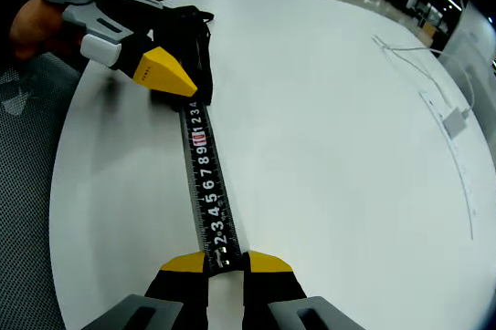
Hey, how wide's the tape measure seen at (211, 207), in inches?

Around 0.9 inches.

